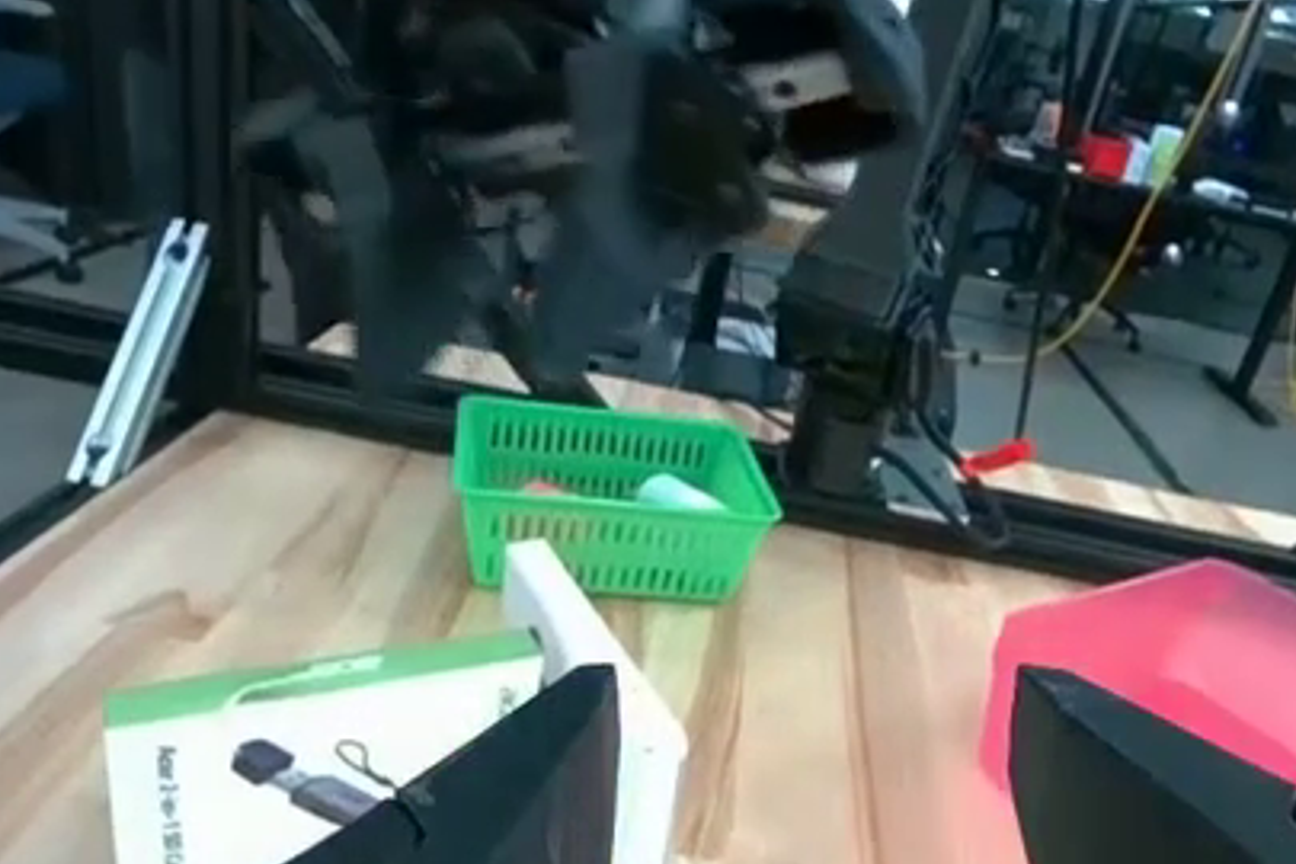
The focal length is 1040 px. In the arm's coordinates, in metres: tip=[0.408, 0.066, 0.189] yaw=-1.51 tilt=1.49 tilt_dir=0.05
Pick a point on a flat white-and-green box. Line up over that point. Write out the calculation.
Flat white-and-green box: pixel (328, 785)
Spot straight below the gripper: below the picture
Gap right in the picture ≈ -0.106 m
Gap up in the picture ≈ 0.143 m
Picture right, in the arm's axes = (cos(yaw), sin(yaw)) = (cos(-1.51), sin(-1.51)) = (0.061, -0.998)
Picture up, in the arm's axes = (-sin(yaw), cos(yaw)) = (0.998, 0.061)
Move = gap right · picture right + gap up · picture up = -0.106 · (0.061, -0.998) + 0.143 · (0.998, 0.061) = (0.136, 0.115) m
New position = tip + move = (0.408, 0.066) + (0.136, 0.115) = (0.544, 0.181) m
Length of the move = √(0.136² + 0.115²) = 0.178 m
Already lined up (within 0.02 m)? 0.178 ≥ 0.02, so no
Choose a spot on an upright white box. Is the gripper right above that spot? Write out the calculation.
Upright white box: pixel (644, 795)
Spot straight below the gripper: below the picture
Gap right in the picture ≈ -0.016 m
Gap up in the picture ≈ 0.144 m
Picture right, in the arm's axes = (cos(yaw), sin(yaw)) = (cos(-1.51), sin(-1.51)) = (0.061, -0.998)
Picture up, in the arm's axes = (-sin(yaw), cos(yaw)) = (0.998, 0.061)
Move = gap right · picture right + gap up · picture up = -0.016 · (0.061, -0.998) + 0.144 · (0.998, 0.061) = (0.143, 0.025) m
New position = tip + move = (0.408, 0.066) + (0.143, 0.025) = (0.551, 0.091) m
Length of the move = √(0.143² + 0.025²) = 0.145 m
Lined up (within 0.02 m)? 0.145 ≥ 0.02, so no
